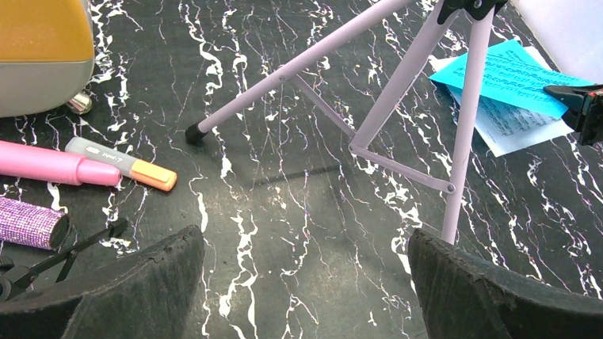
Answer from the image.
Prompt: Does the lilac leg at x=478, y=41 appear on the left or right relative to the tool tip? Reply in plain English.
Response: My answer: right.

Prompt: Does the pink handheld microphone at x=9, y=158 appear on the left or right relative to the tool tip? Reply in plain English.
Response: Easy: left.

Prompt: I'm aiming for the glittery purple mic: left or right from here? Reply in plain English.
Response: Going by the photo, left.

Prompt: How far does the hand need to go straight ahead to be even with the lilac leg at x=478, y=41? Reply in plain English.
Response: 0.158 m in the pointing direction.

Prompt: Moving forward 0.2 m along where it's aimed, does the hand stay short of the glittery purple mic?
Response: No.

